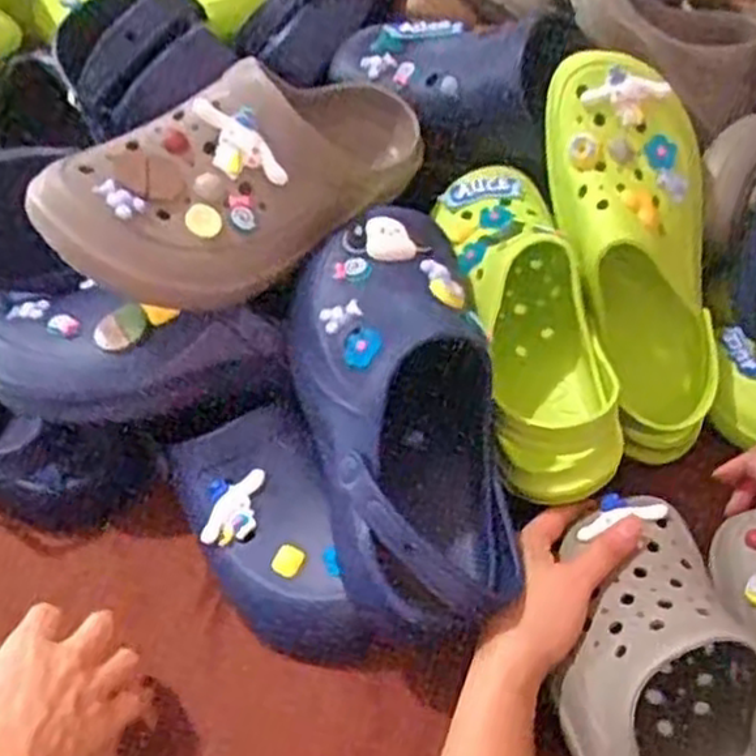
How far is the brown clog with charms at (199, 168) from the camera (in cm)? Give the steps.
Opposite edges: (75, 272), (398, 95)
Real span ≈ 24.4 cm
Apparent span = √((398 − 75)² + (272 − 95)²) = 368 px
Focal length ≈ 910 px
Distance from the camera = focal length × real span / apparent span = 910 × 24.4 / 368 = 60.3 cm
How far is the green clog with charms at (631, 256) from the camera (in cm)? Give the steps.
Opposite edges: (615, 53), (649, 466)
Real span ≈ 30.1 cm
Apparent span = √((649 − 615)² + (466 − 53)²) = 414 px
Distance from the camera = focal length × real span / apparent span = 910 × 30.1 / 414 = 66.2 cm
